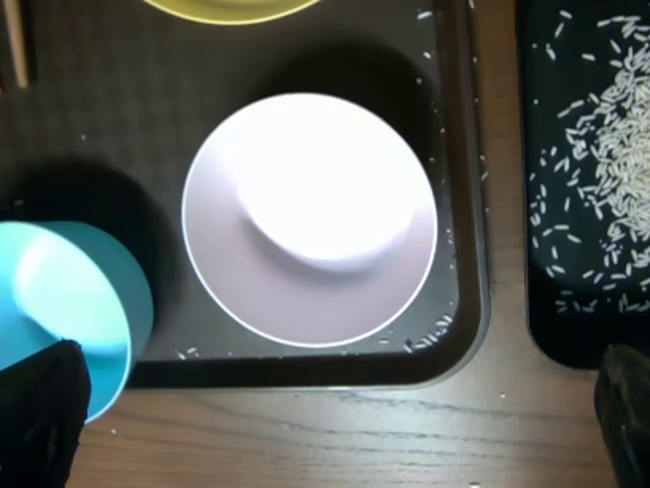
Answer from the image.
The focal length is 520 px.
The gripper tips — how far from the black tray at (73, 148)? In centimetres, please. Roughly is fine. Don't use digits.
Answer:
twenty-seven centimetres
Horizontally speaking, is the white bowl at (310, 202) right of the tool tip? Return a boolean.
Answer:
false
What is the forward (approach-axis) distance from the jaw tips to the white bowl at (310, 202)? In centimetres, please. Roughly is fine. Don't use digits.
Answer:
eighteen centimetres
